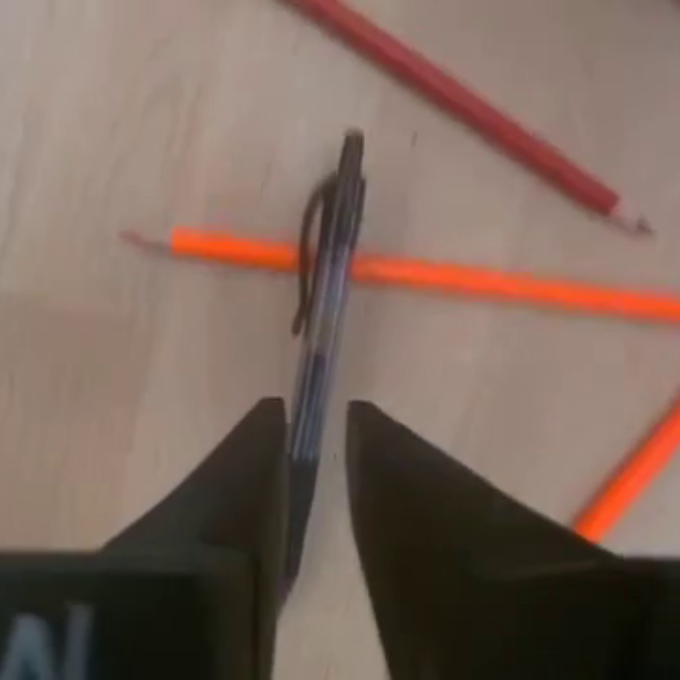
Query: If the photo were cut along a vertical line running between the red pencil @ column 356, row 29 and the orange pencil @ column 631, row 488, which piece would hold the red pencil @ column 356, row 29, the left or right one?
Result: left
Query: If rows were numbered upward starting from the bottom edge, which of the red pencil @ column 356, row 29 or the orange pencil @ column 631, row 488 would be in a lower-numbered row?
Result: the orange pencil
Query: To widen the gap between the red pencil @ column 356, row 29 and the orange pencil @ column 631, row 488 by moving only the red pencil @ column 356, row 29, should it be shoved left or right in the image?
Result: left
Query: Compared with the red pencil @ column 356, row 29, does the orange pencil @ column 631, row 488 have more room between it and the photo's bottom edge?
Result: no
